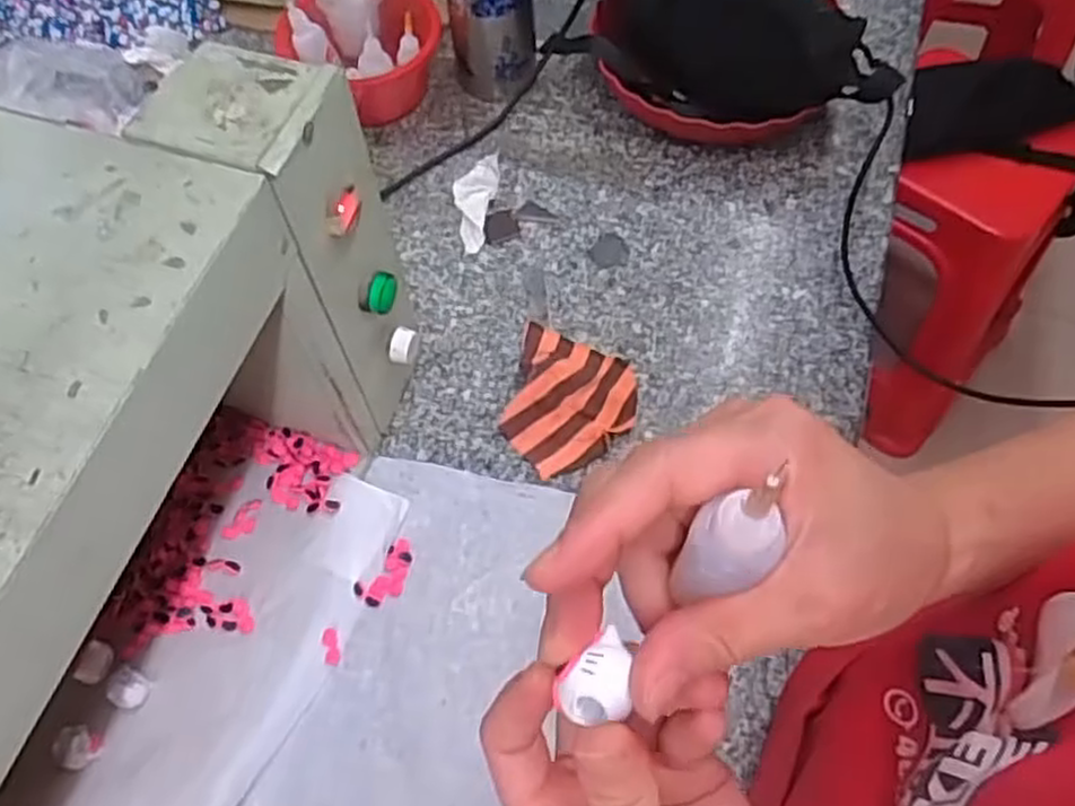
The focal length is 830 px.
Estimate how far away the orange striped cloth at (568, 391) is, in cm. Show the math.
Edge pixels: (586, 343), (544, 481)
Real span ≈ 11.3 cm
Span in the image = sqrt((586 - 544)^2 + (481 - 343)^2) = 144 px
Distance = focal length * real span / span in the image = 830 * 11.3 / 144 = 65.1 cm
